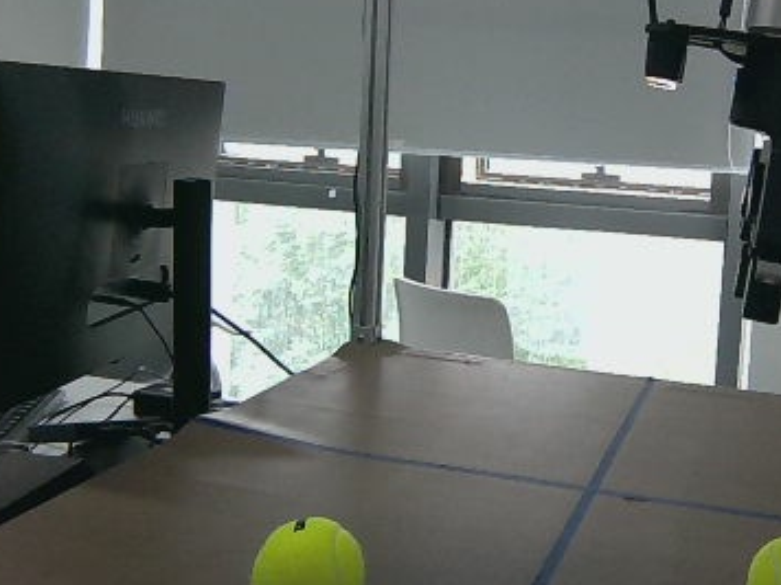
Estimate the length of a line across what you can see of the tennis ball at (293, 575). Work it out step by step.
Physical size: about 6.8 cm
Edge pixels: (251, 575), (363, 575)
Apparent size = 363 - 251 = 112 px
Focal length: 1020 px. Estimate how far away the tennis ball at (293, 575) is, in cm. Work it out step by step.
Depth = focal length * physical size / apparent size = 1020 * 6.8 / 112 = 61.9 cm
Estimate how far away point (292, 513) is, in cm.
80.7
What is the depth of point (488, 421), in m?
1.06
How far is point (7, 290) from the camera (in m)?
0.90
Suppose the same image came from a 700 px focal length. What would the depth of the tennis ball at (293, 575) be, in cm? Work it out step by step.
Depth = focal length * physical size / apparent size = 700 * 6.8 / 112 = 42.5 cm
